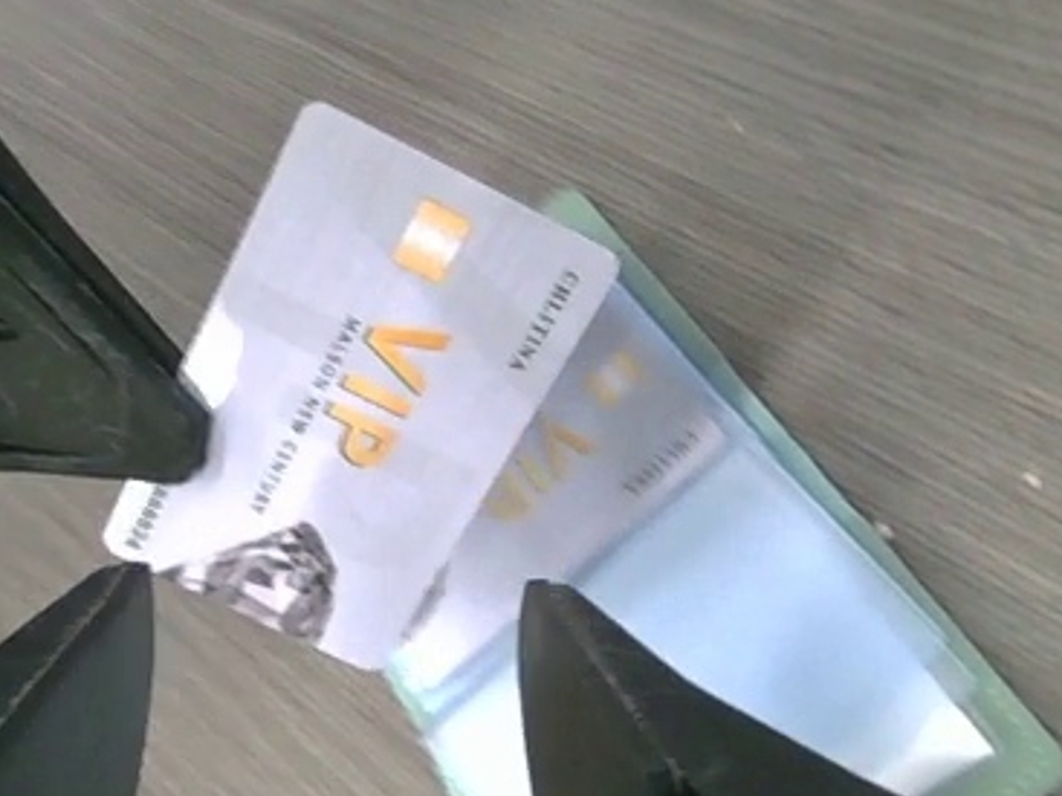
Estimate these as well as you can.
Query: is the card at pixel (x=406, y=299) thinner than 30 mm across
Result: nope
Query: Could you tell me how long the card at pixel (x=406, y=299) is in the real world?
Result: 82 mm
